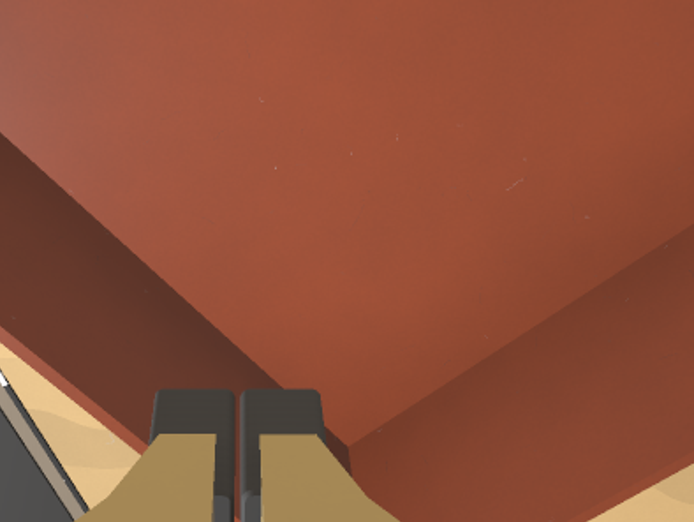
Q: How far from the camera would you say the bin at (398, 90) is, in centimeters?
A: From the viewpoint of this photo, the bin at (398, 90) is 18.1 centimeters away.
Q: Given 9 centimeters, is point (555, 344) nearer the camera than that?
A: no
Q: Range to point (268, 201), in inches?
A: Point (268, 201) appears at a camera distance of 7.5 inches.
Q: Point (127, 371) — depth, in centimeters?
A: From where the picture was taken, point (127, 371) is about 16.4 centimeters away.
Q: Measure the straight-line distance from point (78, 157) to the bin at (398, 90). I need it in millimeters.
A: distance from point (78, 157) to the bin at (398, 90) is roughly 73 millimeters
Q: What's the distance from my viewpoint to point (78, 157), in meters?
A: Measured from the camera, point (78, 157) is 0.181 meters away.
